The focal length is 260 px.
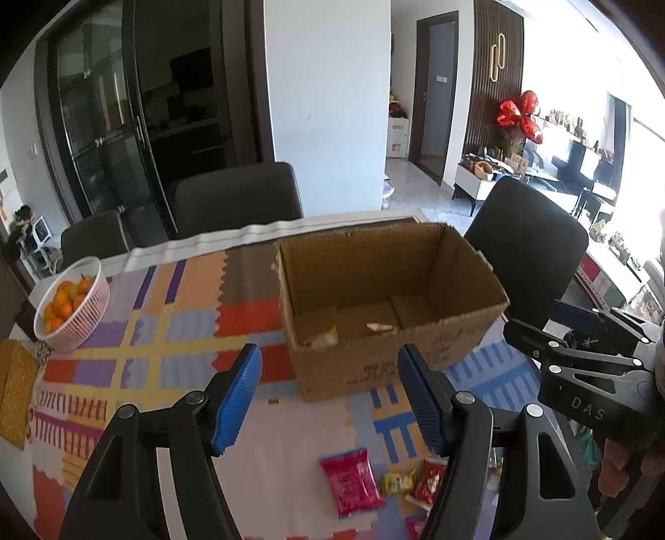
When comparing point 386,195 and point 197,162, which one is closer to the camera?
point 386,195

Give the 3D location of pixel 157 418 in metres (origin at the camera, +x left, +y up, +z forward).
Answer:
(0.059, -0.047, 0.064)

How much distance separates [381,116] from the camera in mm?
1102

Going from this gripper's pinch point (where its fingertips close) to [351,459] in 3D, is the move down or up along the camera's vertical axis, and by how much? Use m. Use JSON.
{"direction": "down", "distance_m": 0.169}

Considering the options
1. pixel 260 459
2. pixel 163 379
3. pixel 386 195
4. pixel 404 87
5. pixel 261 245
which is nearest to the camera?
pixel 260 459

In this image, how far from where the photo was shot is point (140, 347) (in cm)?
35.2

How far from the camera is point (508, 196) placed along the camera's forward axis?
61.3 cm

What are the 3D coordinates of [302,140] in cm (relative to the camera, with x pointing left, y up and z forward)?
(13.2, 71.4, 113.6)

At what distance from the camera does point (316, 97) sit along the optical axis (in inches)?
38.96

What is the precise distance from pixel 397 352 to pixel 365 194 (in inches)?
52.67

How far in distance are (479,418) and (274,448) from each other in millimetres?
278

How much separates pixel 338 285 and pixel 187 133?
3250 millimetres

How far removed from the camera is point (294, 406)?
30.0 cm

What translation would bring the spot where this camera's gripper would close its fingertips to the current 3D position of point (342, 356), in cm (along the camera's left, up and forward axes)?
(-1.2, -2.8, 8.1)

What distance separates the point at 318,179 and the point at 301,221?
80.6 cm

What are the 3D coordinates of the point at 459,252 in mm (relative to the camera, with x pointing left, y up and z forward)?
(-172, 40, 305)

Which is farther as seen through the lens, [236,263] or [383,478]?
[236,263]

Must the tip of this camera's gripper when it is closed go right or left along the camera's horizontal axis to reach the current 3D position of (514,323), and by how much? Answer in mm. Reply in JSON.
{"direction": "right", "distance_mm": 122}

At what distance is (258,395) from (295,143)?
3.908ft

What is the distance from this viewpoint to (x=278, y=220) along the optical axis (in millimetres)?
699

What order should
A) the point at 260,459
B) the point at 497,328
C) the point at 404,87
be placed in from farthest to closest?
the point at 404,87 → the point at 497,328 → the point at 260,459

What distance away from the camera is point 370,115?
3.577ft

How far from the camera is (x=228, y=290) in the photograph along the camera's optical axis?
450 millimetres

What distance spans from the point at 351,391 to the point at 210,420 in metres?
0.258

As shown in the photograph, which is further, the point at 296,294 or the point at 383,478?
the point at 296,294

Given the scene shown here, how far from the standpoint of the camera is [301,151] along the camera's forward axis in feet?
3.862

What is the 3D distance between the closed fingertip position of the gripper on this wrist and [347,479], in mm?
204
